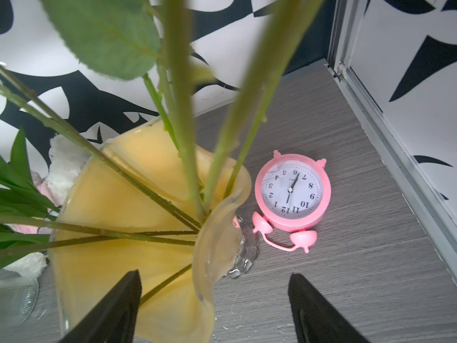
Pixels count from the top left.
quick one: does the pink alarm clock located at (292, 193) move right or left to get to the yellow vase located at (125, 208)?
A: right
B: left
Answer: B
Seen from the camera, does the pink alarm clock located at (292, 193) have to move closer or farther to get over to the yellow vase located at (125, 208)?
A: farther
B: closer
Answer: B
